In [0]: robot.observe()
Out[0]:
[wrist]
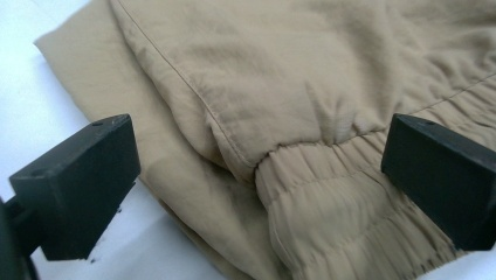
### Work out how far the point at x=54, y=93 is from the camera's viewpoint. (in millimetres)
Looks like 143 millimeters.

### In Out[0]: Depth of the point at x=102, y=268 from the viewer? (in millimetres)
It's roughly 96 millimeters from the lens.

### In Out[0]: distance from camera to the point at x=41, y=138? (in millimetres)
Maybe 126 millimeters.

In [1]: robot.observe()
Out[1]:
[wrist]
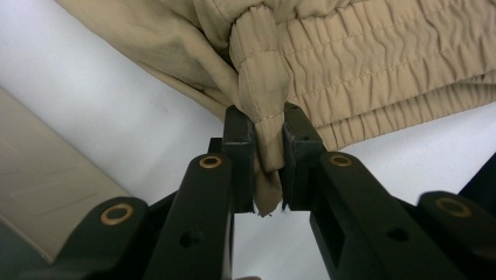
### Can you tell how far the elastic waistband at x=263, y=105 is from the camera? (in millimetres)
It's roughly 96 millimeters from the lens.

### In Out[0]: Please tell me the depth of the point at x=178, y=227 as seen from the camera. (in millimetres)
Roughly 95 millimeters from the viewpoint.

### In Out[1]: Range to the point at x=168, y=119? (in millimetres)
Maybe 151 millimeters.

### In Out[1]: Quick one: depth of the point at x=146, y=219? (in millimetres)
That's 61 millimeters.

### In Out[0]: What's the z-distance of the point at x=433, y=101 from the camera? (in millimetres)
Maybe 126 millimeters.

